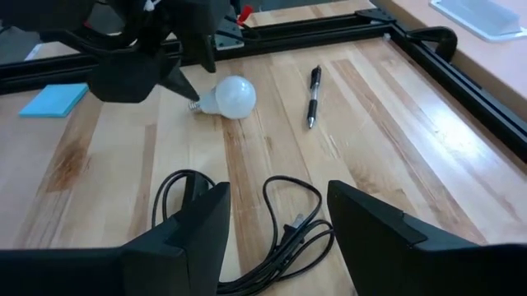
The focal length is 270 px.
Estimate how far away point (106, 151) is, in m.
0.35
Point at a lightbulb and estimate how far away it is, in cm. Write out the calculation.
Location: (229, 101)
Edges: (220, 114), (228, 77)
Size in pixels = sqrt((228 - 220)^2 + (114 - 77)^2) = 38 px
Actual size ≈ 5.0 cm
Depth = focal length * actual size / size in pixels = 270 * 5.0 / 38 = 35.5 cm
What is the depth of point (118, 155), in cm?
34.9
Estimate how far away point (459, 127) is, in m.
0.34
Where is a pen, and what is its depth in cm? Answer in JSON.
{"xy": [317, 71], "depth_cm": 43.2}
